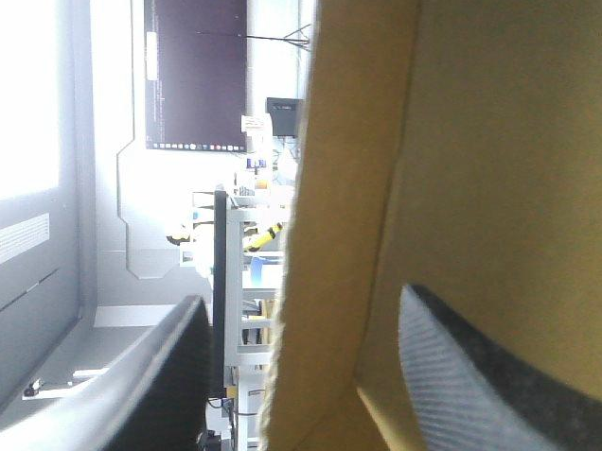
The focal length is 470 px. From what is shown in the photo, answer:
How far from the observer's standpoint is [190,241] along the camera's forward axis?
2561 mm

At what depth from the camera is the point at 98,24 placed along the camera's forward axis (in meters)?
4.709

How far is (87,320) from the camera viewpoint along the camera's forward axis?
4.585 meters

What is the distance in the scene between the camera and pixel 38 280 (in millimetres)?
3923

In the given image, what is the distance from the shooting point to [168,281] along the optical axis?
197.47 inches

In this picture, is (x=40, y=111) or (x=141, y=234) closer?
(x=40, y=111)

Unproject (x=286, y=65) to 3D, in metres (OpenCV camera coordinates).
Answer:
(-0.159, -1.741, 5.009)

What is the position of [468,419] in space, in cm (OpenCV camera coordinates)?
(2.7, 3.1, 7.9)

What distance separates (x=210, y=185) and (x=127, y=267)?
1227 mm

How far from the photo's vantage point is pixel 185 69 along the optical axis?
483.7cm

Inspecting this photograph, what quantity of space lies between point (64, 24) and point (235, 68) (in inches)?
66.14

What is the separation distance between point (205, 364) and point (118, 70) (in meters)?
5.306

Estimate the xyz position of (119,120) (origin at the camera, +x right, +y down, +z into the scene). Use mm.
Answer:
(-1893, -1101, 4852)

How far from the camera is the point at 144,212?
4.986 meters

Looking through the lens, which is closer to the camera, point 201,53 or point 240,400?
point 240,400

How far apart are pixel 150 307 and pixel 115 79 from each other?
93.66 inches

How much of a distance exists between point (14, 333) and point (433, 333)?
13.559 ft

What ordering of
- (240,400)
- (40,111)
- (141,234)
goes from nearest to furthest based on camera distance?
(240,400) → (40,111) → (141,234)

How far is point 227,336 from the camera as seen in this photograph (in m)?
1.714

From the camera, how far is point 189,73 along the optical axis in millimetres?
4853

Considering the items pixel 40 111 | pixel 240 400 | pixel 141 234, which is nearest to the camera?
pixel 240 400

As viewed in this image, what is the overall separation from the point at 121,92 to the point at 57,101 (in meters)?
0.691

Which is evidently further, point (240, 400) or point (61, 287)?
point (61, 287)
